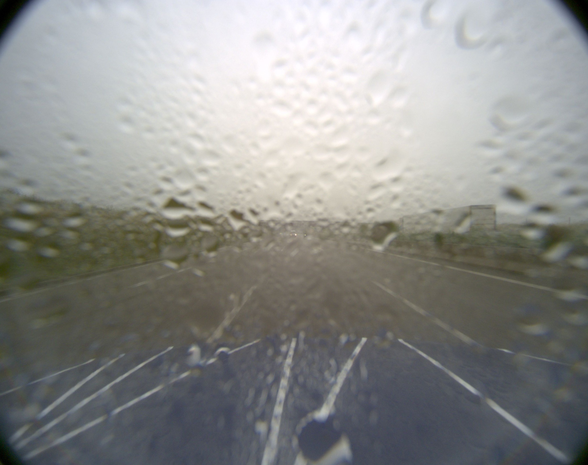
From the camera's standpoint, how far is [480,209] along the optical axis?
67.0 feet

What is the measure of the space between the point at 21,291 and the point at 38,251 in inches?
261

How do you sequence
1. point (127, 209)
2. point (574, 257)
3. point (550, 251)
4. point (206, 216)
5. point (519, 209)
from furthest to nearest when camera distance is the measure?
1. point (206, 216)
2. point (127, 209)
3. point (519, 209)
4. point (550, 251)
5. point (574, 257)

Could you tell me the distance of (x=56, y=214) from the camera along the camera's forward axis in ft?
50.5

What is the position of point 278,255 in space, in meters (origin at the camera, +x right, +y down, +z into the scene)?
(-1.20, 1.54, 15.09)

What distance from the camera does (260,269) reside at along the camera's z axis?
31.5ft

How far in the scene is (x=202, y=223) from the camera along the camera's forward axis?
133ft

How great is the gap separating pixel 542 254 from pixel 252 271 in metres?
10.2

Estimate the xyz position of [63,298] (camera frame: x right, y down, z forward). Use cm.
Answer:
(-669, 183, 597)

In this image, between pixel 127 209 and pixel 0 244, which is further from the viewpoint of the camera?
pixel 127 209

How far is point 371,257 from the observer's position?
12.7 metres

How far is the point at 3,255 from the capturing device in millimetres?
9659

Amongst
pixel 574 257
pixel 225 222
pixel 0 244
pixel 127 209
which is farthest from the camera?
pixel 225 222

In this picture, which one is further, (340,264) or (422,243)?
(422,243)

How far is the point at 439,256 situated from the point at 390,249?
17.3ft

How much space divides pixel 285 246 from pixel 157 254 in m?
13.0

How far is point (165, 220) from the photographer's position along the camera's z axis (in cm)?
2871

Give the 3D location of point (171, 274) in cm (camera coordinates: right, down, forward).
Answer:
(-547, 175, 913)

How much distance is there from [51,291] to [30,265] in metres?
5.97

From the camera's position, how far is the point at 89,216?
18.1 metres

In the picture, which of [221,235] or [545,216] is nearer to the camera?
[545,216]

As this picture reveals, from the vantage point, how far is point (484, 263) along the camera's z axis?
789cm

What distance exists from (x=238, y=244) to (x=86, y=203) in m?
18.6
